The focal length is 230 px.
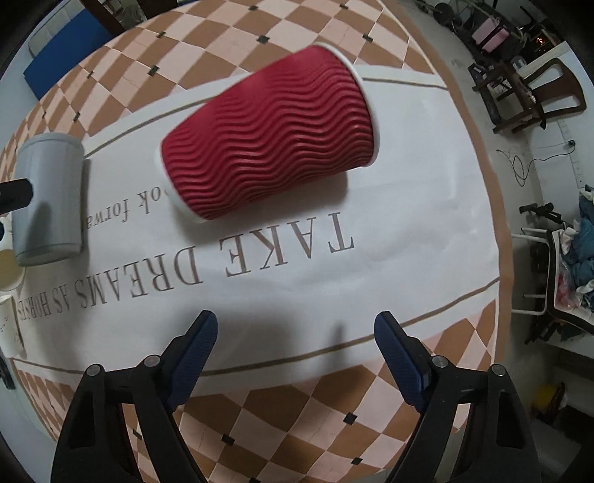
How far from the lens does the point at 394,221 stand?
0.168m

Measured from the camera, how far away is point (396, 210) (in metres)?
0.168

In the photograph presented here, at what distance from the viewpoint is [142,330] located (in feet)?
0.504

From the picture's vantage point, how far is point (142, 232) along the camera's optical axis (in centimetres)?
15.3

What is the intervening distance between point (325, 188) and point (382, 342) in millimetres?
112

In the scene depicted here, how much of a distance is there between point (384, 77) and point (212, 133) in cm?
18.9

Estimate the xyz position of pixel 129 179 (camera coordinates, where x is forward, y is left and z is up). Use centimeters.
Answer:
(15.1, 14.3, 6.3)

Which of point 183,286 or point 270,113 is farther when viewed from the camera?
point 183,286

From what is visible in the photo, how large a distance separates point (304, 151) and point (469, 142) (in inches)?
8.41

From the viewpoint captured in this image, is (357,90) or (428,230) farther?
(428,230)

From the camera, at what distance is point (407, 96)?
0.550 ft

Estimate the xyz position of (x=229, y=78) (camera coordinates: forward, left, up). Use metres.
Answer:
(0.155, 0.059, 0.156)

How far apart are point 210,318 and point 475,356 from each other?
27.2 cm

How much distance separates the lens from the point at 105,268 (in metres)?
0.150

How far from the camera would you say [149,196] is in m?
0.153

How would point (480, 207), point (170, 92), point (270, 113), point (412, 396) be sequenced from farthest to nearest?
point (480, 207)
point (170, 92)
point (270, 113)
point (412, 396)

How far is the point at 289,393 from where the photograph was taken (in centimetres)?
16.4
